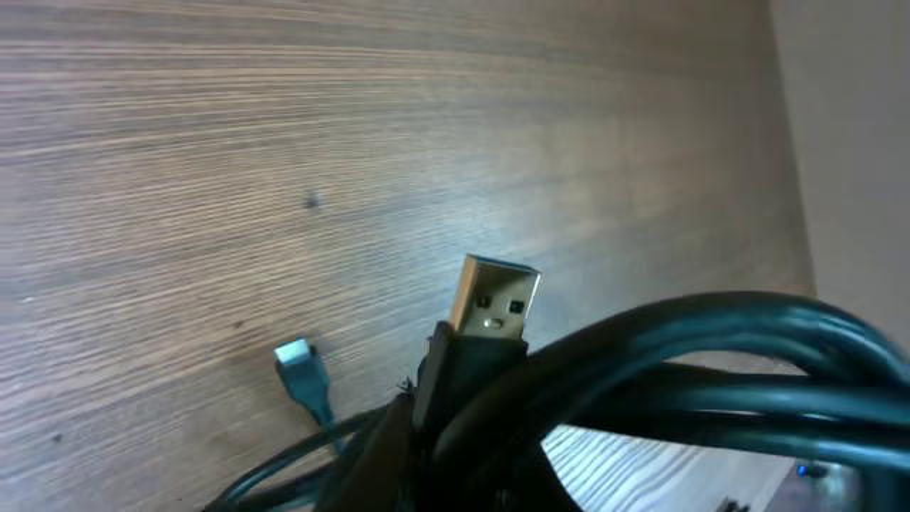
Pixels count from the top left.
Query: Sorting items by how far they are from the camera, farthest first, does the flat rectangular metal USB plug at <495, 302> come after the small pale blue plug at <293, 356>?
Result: yes
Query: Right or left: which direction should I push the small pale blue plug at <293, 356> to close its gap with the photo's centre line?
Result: right
